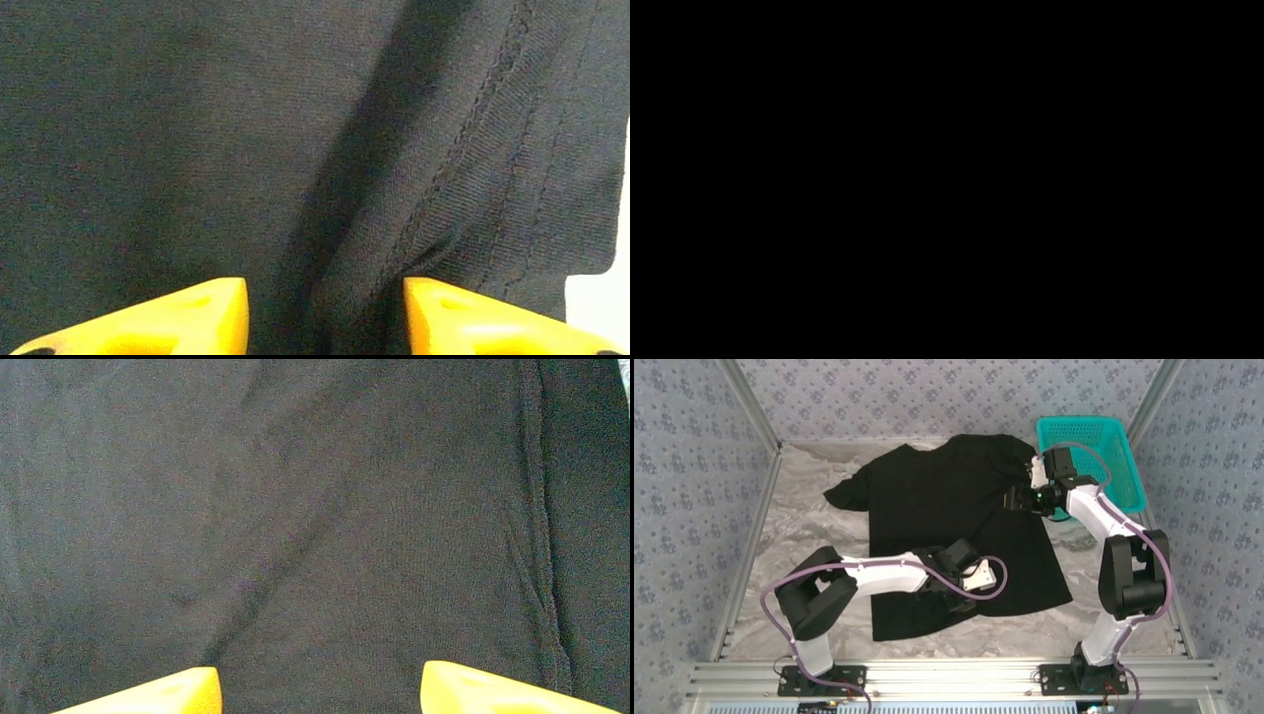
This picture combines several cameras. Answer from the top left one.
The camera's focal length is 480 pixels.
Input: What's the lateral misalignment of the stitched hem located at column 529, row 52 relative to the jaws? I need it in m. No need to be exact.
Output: 0.04 meters to the right.
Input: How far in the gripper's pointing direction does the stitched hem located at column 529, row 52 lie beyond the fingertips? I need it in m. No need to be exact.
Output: 0.03 meters.
